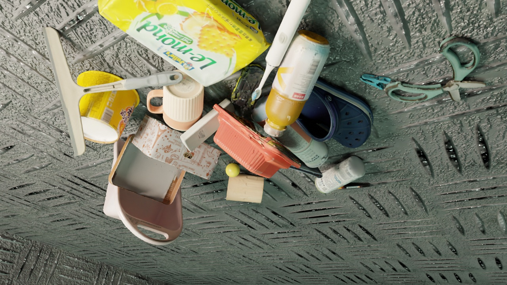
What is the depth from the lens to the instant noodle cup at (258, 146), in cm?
74.6
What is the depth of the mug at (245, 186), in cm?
110.3
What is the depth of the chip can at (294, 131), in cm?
81.1
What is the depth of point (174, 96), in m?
0.703
